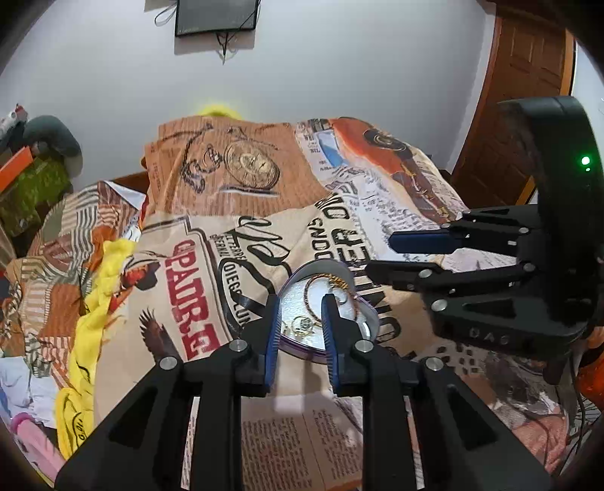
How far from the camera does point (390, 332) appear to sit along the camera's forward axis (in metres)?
0.22

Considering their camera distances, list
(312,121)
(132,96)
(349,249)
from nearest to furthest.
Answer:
(349,249) < (312,121) < (132,96)

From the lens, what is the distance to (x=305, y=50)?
37.18 inches

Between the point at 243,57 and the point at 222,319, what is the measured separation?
4.160ft

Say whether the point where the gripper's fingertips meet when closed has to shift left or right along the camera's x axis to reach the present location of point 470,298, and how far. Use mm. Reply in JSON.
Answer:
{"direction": "right", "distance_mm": 78}

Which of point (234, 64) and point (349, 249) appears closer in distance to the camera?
point (349, 249)

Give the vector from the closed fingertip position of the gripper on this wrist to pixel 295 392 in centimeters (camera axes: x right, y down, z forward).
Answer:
(-0.6, 9.3, 3.9)

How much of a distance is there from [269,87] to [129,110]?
80.2 centimetres

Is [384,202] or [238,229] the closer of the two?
[238,229]

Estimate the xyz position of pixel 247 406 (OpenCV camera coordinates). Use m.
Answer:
(-0.044, 0.130, 0.148)

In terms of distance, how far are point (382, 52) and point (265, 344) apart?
5.359ft

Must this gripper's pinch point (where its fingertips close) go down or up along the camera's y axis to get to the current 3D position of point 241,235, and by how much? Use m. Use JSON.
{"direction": "up", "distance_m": 0.045}

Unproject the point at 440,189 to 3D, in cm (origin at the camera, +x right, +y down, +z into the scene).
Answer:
(35.8, -14.0, 51.5)

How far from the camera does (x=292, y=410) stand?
155mm

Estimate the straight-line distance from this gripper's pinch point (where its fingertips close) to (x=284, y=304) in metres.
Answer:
0.09

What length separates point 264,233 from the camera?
0.33 metres

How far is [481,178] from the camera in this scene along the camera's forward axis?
1.52 m

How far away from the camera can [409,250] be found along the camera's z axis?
0.17m

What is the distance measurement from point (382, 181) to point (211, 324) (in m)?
0.40

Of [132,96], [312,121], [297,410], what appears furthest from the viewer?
[132,96]

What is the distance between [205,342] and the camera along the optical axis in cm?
17.7

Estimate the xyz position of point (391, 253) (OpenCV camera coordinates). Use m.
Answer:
(0.117, 0.013, 0.290)

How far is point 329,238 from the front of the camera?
0.30m

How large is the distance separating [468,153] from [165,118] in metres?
2.35

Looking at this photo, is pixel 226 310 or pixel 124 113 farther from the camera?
pixel 124 113

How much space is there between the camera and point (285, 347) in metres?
0.19

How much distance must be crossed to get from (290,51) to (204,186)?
1.07m
